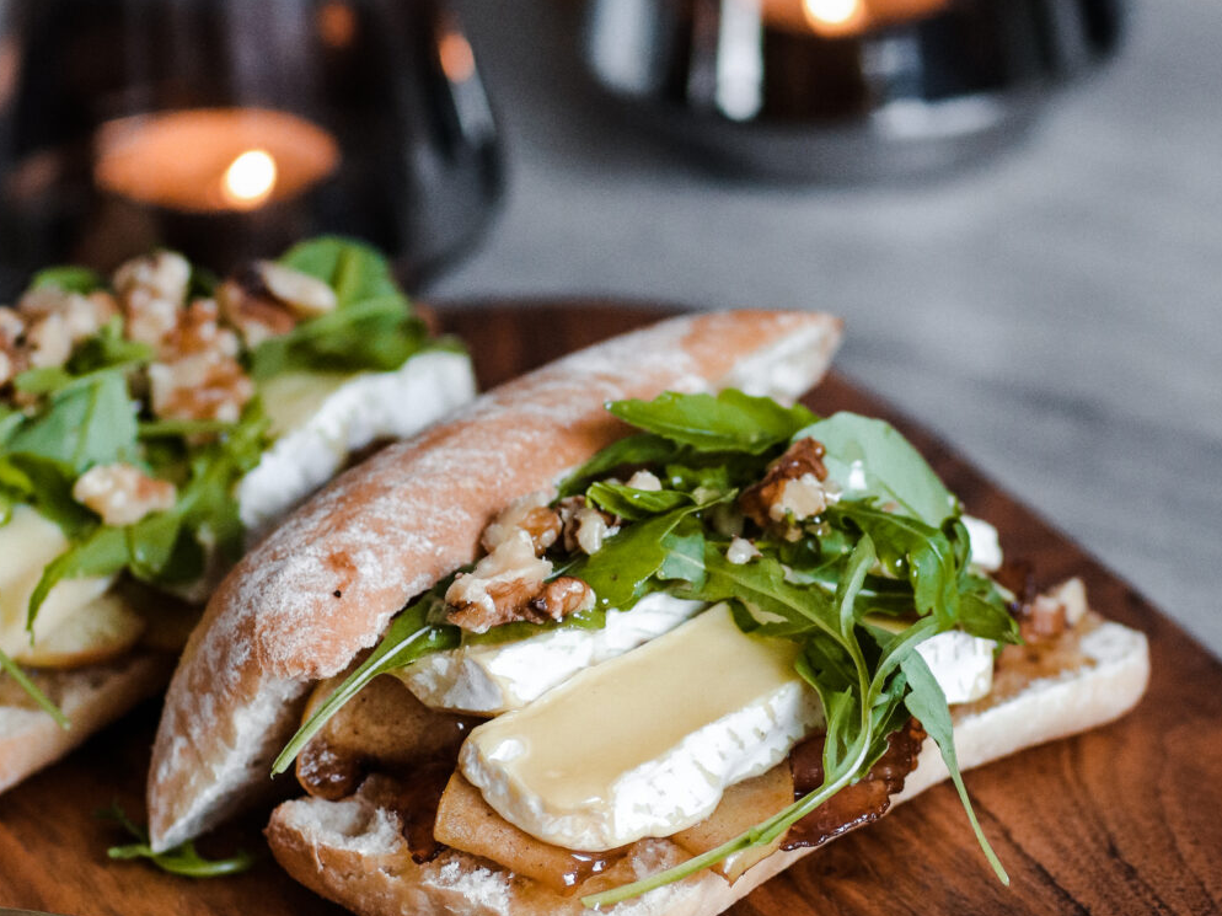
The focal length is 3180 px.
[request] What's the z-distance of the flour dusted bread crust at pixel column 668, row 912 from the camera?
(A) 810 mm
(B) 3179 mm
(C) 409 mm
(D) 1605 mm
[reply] C
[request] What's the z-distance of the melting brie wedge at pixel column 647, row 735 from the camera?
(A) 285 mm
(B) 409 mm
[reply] B
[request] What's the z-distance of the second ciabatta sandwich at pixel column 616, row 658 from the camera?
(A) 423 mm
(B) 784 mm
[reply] A
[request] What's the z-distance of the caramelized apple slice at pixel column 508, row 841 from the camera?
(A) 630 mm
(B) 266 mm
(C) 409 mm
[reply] C
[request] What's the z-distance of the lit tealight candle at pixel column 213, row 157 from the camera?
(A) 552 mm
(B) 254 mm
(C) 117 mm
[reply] A
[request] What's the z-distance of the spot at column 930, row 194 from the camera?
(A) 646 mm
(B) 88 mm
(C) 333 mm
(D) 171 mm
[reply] A
